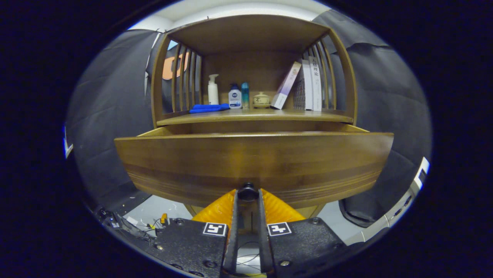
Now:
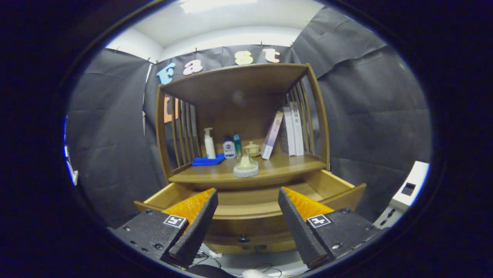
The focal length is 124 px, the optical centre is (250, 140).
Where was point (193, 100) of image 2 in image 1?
[200, 48]
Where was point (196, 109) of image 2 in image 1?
[202, 60]
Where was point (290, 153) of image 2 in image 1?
[306, 107]
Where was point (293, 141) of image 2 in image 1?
[311, 94]
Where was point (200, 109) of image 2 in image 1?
[207, 60]
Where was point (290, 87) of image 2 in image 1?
[309, 45]
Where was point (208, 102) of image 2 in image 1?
[216, 52]
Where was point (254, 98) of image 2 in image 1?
[269, 52]
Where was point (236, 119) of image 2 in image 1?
[245, 71]
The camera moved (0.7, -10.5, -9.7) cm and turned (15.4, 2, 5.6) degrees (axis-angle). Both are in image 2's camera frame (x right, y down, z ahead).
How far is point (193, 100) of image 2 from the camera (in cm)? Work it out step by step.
Same point in image 1: (200, 48)
Lens distortion: too large to triangulate
Depth ≈ 60.0 cm
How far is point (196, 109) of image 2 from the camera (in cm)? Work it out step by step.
Same point in image 1: (202, 60)
Lens distortion: too large to triangulate
Depth ≈ 70.4 cm
